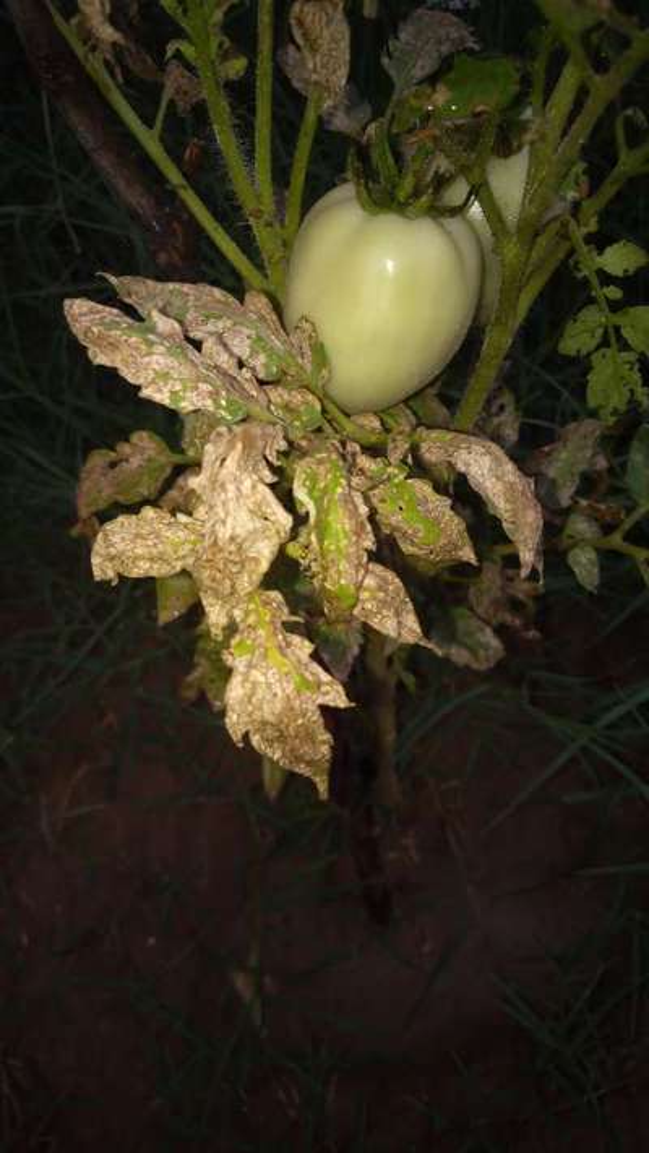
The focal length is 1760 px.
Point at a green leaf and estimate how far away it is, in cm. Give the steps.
Location: (331, 529)
Endpoints: (320, 445), (343, 618)
Span in pixels = √((343 − 320)² + (618 − 445)²) = 175 px
Physical span ≈ 4.9 cm
Depth = focal length × physical span / span in pixels = 1760 × 4.9 / 175 = 49.3 cm
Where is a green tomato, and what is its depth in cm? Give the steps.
Location: (382, 295)
Endpoints: (351, 184), (404, 398)
Span in pixels = √((404 − 351)² + (398 − 184)²) = 220 px
Physical span ≈ 6.3 cm
Depth = focal length × physical span / span in pixels = 1760 × 6.3 / 220 = 50.4 cm
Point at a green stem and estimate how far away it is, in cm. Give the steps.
Location: (300, 164)
Endpoints: (289, 248), (315, 93)
Span in pixels = √((315 − 289)² + (248 − 93)²) = 157 px
Physical span ≈ 4.6 cm
Depth = focal length × physical span / span in pixels = 1760 × 4.6 / 157 = 51.6 cm
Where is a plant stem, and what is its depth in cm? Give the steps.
Location: (163, 161)
Endpoints: (49, 5), (263, 291)
Span in pixels = √((263 − 49)² + (291 − 5)²) = 357 px
Physical span ≈ 10.8 cm
Depth = focal length × physical span / span in pixels = 1760 × 10.8 / 357 = 53.2 cm
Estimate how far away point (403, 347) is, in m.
0.508
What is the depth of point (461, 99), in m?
0.481
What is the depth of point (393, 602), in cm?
52.4
